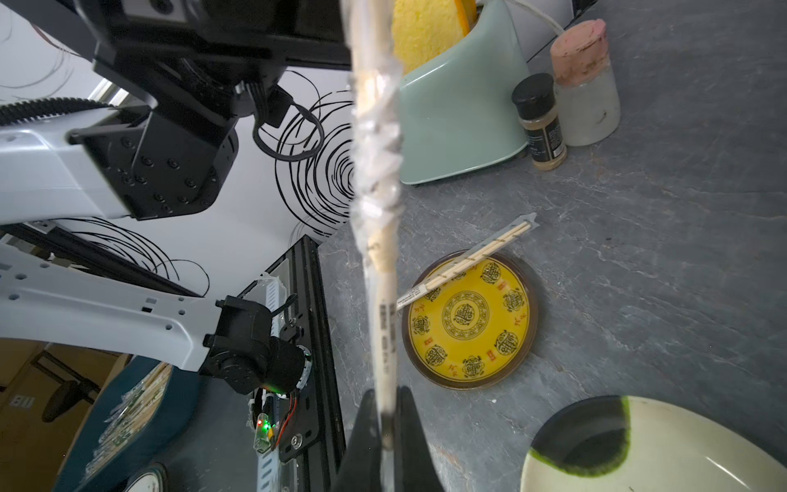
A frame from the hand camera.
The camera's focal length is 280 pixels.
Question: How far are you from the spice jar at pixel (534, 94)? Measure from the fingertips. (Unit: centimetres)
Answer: 31.6 cm

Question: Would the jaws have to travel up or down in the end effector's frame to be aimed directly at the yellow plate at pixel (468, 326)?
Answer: down

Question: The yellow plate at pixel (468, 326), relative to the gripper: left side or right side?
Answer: right

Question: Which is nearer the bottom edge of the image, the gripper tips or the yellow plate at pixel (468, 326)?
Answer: the gripper tips

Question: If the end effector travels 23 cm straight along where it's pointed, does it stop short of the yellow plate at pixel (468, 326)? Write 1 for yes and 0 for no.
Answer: 0

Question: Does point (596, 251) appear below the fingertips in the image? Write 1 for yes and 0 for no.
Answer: 0

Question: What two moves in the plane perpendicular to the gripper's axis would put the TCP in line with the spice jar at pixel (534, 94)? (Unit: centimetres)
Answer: right 15.3 cm; up 9.0 cm

